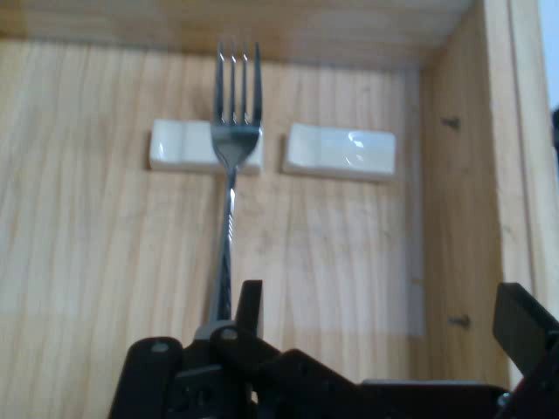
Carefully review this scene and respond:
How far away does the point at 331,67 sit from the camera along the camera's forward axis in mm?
397

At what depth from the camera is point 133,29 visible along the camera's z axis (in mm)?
371

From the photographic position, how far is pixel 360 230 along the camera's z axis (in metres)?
0.36

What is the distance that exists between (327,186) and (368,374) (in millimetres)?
126

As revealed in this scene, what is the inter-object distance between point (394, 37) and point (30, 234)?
0.905 ft

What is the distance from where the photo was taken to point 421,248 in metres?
0.36

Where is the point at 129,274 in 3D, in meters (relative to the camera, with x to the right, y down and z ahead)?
(-0.096, 0.042, 0.338)

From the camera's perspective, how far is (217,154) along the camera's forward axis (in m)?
0.35

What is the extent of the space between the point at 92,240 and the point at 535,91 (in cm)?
28.1

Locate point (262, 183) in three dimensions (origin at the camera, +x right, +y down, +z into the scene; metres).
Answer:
(-0.012, -0.017, 0.364)

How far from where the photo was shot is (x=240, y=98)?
369 millimetres

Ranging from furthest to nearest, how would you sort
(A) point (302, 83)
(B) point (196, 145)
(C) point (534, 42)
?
(A) point (302, 83)
(B) point (196, 145)
(C) point (534, 42)

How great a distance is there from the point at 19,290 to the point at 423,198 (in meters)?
0.27

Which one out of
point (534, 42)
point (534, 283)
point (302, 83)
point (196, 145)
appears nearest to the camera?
point (534, 283)

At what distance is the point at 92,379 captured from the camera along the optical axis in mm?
318

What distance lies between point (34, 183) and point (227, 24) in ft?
0.55

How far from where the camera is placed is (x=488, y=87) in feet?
0.98

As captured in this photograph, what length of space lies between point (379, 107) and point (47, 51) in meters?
0.24

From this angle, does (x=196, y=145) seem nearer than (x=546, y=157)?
No

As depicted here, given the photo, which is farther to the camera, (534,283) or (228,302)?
(228,302)

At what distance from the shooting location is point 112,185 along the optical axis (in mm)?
355

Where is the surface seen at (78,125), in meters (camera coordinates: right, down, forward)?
(-0.139, -0.058, 0.367)

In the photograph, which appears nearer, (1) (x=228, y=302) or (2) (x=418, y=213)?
(1) (x=228, y=302)
